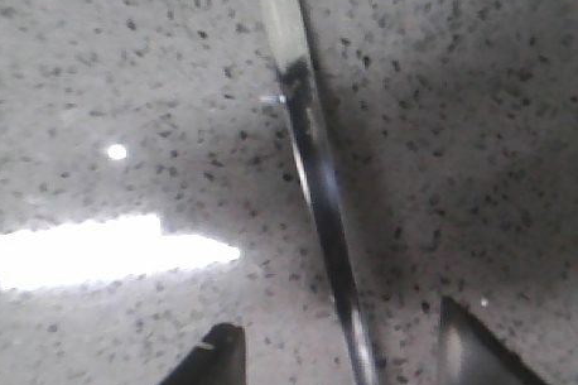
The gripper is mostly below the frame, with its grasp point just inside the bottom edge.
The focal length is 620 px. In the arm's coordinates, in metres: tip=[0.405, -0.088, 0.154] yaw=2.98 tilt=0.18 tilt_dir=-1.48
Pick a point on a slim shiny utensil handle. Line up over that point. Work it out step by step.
Slim shiny utensil handle: at (283, 20)
Going straight down, the gripper lands at: (355, 294)
Gap right in the image ≈ -0.016 m
Gap up in the image ≈ 0.066 m
Image right, in the arm's axes = (cos(yaw), sin(yaw)) = (cos(2.98), sin(2.98)) = (-0.987, 0.161)
Image up, in the arm's axes = (-sin(yaw), cos(yaw)) = (-0.161, -0.987)
Move = gap right · image right + gap up · image up = -0.016 · (-0.987, 0.161) + 0.066 · (-0.161, -0.987) = (0.005, -0.068) m
New position = tip + move = (0.405, -0.088) + (0.005, -0.068) = (0.410, -0.156) m
Length of the move = √(0.005² + (-0.068)²) = 0.068 m
Lined up to begin with (within 0.02 m)? 0.068 ≥ 0.02, so no
